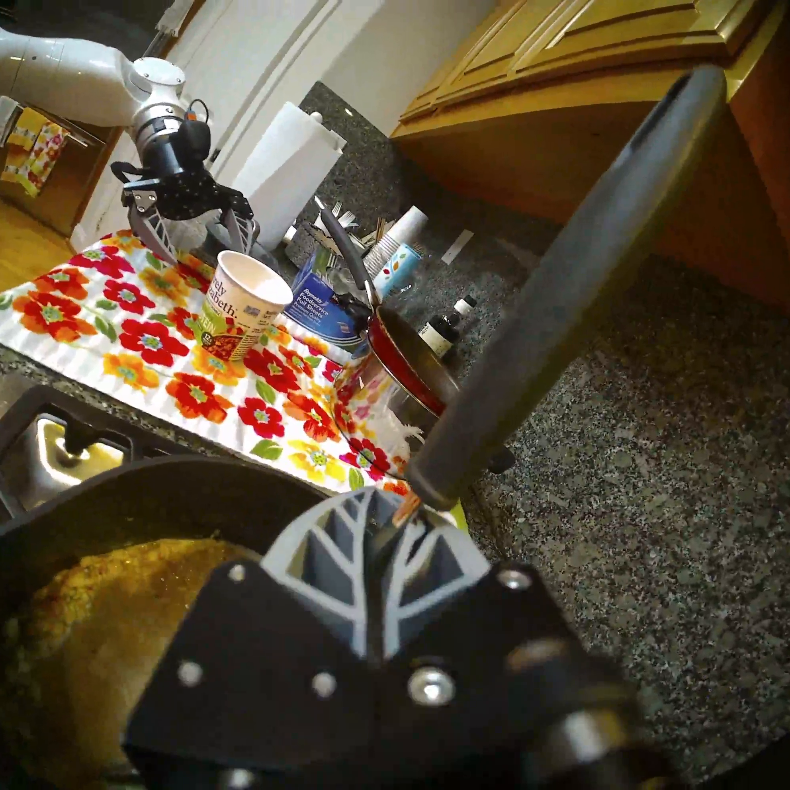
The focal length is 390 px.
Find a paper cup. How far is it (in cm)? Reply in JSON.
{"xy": [247, 294], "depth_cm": 37.9}
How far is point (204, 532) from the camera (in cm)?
17.1
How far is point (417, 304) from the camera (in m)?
1.138
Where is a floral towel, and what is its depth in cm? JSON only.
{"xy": [110, 319], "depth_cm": 34.2}
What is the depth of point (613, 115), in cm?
33.4
